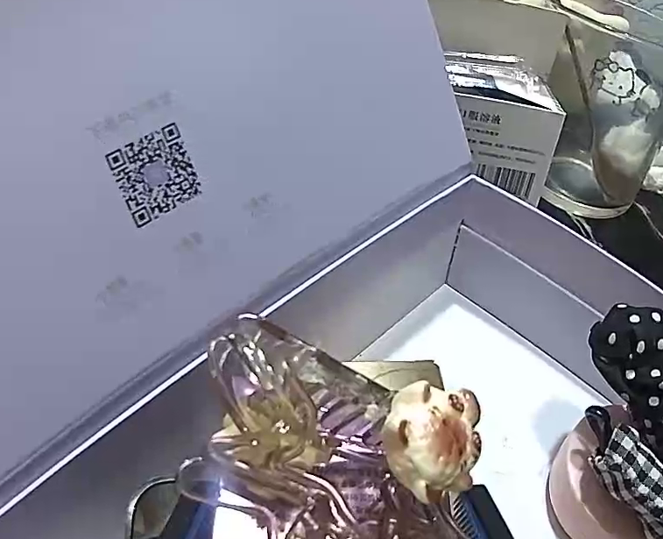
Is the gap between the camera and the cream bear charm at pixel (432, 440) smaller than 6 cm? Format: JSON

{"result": false}

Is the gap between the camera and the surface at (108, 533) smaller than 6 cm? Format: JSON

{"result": false}

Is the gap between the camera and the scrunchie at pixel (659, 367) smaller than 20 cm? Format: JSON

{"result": true}

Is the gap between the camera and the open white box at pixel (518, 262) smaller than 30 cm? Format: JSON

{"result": true}

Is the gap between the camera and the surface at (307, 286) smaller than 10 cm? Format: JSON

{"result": false}

